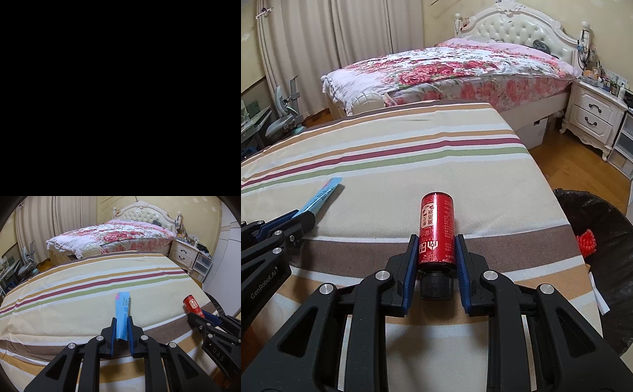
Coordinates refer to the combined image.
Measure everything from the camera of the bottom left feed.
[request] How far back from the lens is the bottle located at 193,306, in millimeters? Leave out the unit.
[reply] 121
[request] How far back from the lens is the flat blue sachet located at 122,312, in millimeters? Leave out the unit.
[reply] 128
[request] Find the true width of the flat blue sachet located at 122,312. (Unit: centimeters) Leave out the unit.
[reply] 1.7
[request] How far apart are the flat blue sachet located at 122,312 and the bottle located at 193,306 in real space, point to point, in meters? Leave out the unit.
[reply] 0.120
